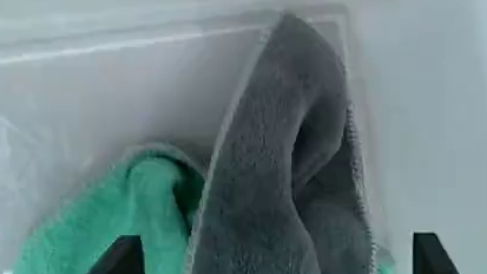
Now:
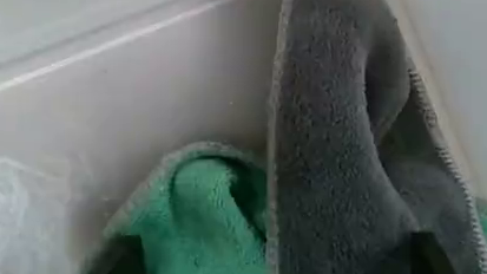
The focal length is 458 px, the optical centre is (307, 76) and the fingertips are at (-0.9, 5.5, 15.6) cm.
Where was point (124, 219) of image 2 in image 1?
[83, 189]
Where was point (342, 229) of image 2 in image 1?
[247, 241]
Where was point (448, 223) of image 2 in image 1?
[349, 263]
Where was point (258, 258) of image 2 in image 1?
[181, 247]
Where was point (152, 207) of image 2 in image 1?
[107, 186]
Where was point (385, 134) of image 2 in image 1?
[312, 173]
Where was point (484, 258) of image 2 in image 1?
out of view
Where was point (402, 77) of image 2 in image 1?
[337, 132]
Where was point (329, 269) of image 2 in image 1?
[231, 270]
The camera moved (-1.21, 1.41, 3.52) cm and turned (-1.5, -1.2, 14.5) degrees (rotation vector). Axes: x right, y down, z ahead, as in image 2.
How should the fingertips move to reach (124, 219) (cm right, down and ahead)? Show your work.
Match in image 1: (83, 189)
Lens distortion: small
Without the rotation = (83, 189) rotated by (1.5, 1.2, -14.5) degrees = (129, 226)
Disparity in y = 226 - 219 = 7 px, too small to triangulate
Depth by eye ≈ 14.9 cm
Right of the camera = (x - centre x) × depth / focal length = (124 - 307) × 14.9 / 458 = -6.0 cm
Down from the camera = (y - centre y) × depth / focal length = (219 - 76) × 14.9 / 458 = 4.7 cm
Offset = (right, down, depth) - fingertips = (-6.0, 4.7, 14.9) - (-0.9, 5.5, 15.6) = (-5.1, -0.8, -0.7) cm
Would closing now pinch that exact spot? no
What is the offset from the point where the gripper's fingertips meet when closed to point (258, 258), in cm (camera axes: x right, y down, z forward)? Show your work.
Match in image 1: (181, 247)
Lens distortion: small
Without the rotation = (181, 247) rotated by (1.5, 1.2, -14.5) degrees = (237, 257)
Disparity in x = 237 - 258 = -21 px
Pixels from centre = 237 - 307 = -70 px
Depth = (focal length × move right - pixels from centre × move ahead) / disparity = (458 × (-1.21) - (-70) × 3.52) / (-21) = (-554.18 - (-246.4)) / (-21) = -307.78 / (-21) = 14.7 cm
Right of the camera = (x - centre x) × depth / focal length = (258 - 307) × 14.7 / 458 = -1.6 cm
Down from the camera = (y - centre y) × depth / focal length = (258 - 76) × 14.7 / 458 = 5.8 cm
Offset = (right, down, depth) - fingertips = (-1.6, 5.8, 14.7) - (-0.9, 5.5, 15.6) = (-0.7, 0.3, -0.9) cm
Would closing now pinch that exact spot? yes
